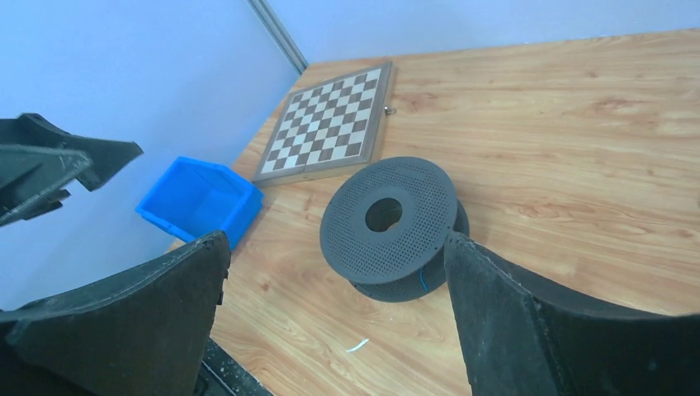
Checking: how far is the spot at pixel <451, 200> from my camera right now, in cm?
44.0 cm
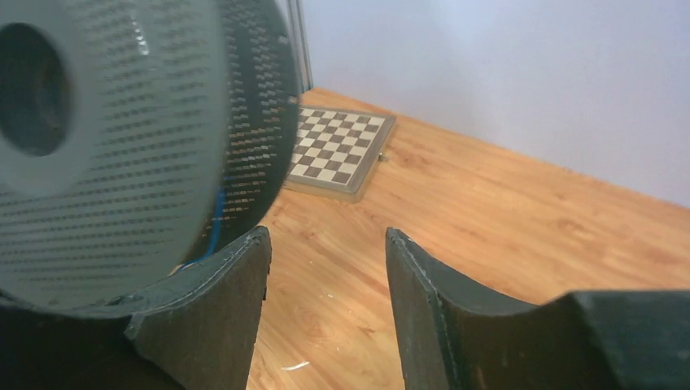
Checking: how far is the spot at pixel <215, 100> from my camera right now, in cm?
11.7 cm
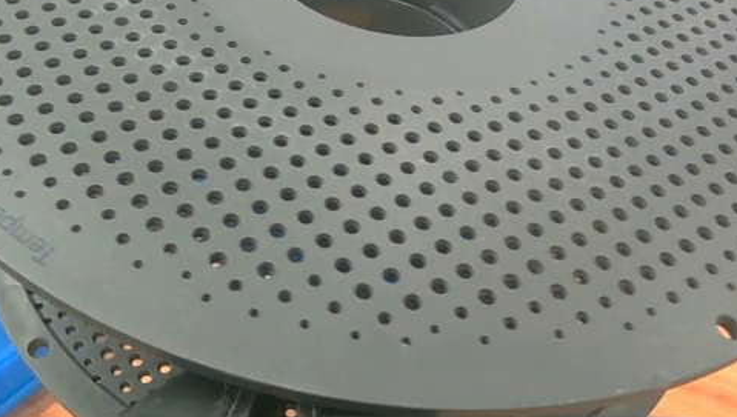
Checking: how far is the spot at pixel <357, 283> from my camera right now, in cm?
8.7 cm
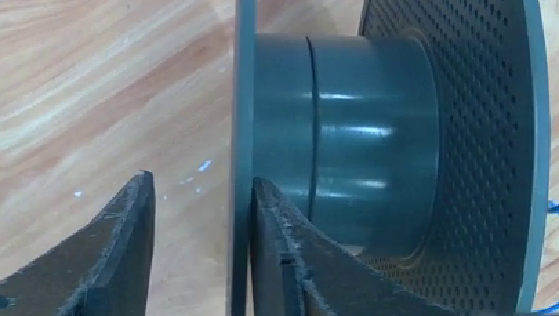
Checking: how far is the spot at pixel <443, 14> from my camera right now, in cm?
19.2 cm
